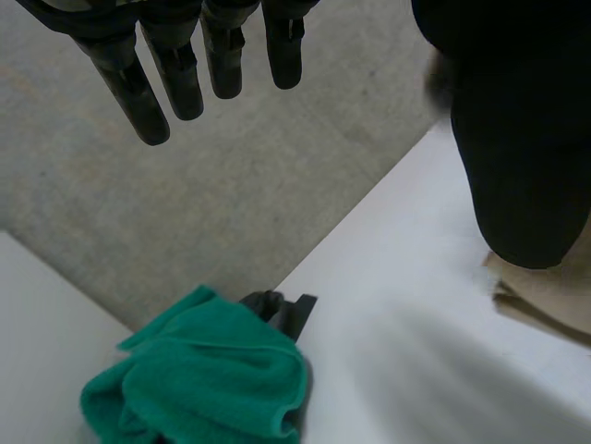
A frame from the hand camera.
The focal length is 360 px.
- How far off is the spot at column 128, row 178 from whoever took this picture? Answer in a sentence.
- The spot at column 128, row 178 appears at a camera distance of 68.1 cm.
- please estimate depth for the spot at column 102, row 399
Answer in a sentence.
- The spot at column 102, row 399 has a depth from the camera of 44.2 cm.
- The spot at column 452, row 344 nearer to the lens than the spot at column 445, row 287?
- Yes
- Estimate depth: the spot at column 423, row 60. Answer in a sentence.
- The range from the camera to the spot at column 423, row 60 is 73.5 cm.
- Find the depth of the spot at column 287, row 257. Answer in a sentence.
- The spot at column 287, row 257 is at a depth of 75.4 cm.
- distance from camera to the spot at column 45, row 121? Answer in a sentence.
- The depth of the spot at column 45, row 121 is 64.3 cm.
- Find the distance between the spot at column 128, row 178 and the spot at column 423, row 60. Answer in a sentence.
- The direct distance between the spot at column 128, row 178 and the spot at column 423, row 60 works out to 62.9 cm.
